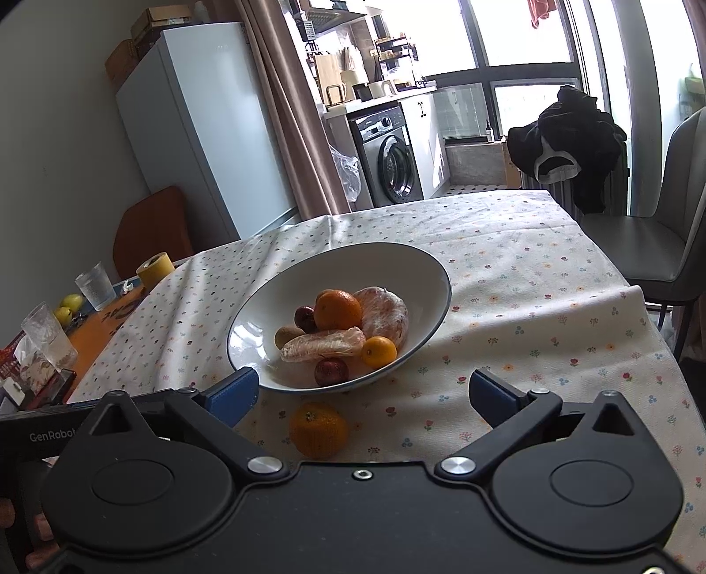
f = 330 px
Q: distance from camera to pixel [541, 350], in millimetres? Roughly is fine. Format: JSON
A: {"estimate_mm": 226}
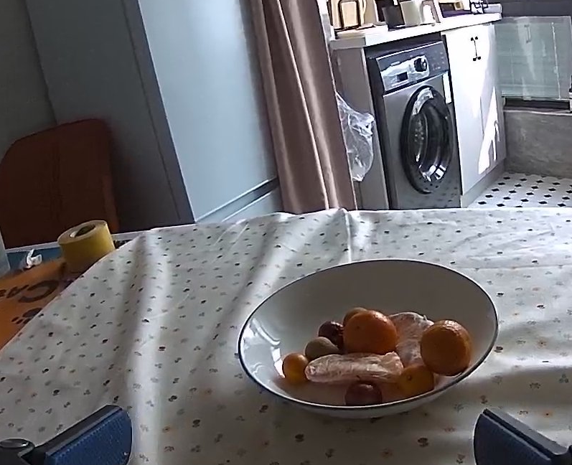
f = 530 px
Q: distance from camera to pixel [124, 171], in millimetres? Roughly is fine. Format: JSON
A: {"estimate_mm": 1370}
